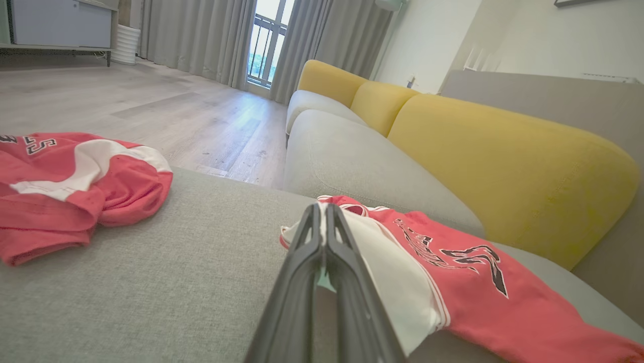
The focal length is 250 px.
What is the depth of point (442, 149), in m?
1.070
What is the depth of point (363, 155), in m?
0.820
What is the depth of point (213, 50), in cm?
310.8
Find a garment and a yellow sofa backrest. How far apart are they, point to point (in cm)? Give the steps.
Garment: pixel (81, 179), depth ≈ 21.6 cm
Yellow sofa backrest: pixel (544, 179), depth ≈ 64.3 cm
Gap across the image ≈ 81.9 cm
Depth gap = 64.3 - 21.6 = 42.7 cm
Straight-line distance = √(gap across the image² + depth gap²) = √(81.9² + 42.7²) = 92.4 cm
